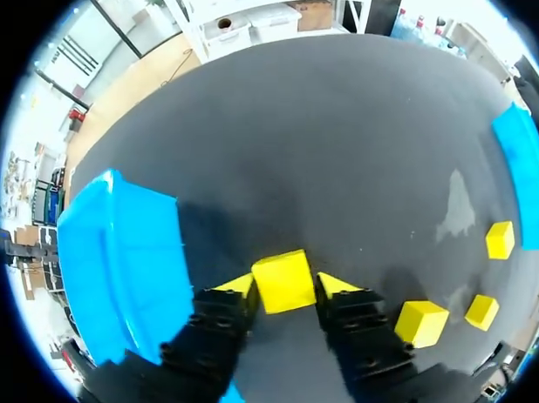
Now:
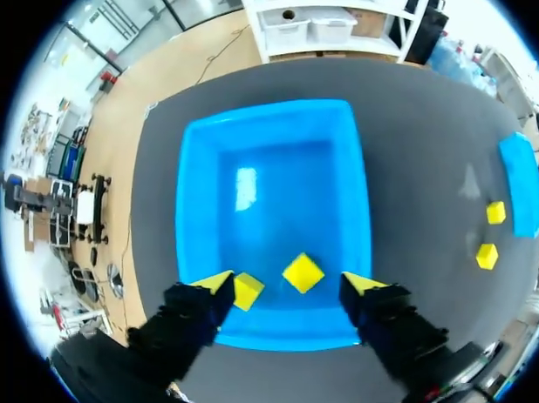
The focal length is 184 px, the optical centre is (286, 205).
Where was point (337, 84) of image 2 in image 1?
[199, 101]
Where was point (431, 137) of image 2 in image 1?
[371, 140]
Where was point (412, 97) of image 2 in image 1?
[330, 77]
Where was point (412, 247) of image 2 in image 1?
[327, 351]
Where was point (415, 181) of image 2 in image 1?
[329, 247]
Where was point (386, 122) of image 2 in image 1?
[268, 139]
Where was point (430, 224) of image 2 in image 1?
hidden
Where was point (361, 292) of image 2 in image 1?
on the gripper
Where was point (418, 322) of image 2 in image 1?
on the gripper
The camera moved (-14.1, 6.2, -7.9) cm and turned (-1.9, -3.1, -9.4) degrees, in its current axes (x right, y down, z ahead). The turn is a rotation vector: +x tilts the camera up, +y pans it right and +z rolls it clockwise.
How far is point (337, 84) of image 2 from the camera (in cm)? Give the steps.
Match in image 1: (199, 101)
Lens distortion: too large to triangulate
Depth by eye ≈ 22.9 cm
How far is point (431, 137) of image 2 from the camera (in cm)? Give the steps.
Match in image 1: (371, 140)
Lens distortion: too large to triangulate
Depth by eye ≈ 20.4 cm
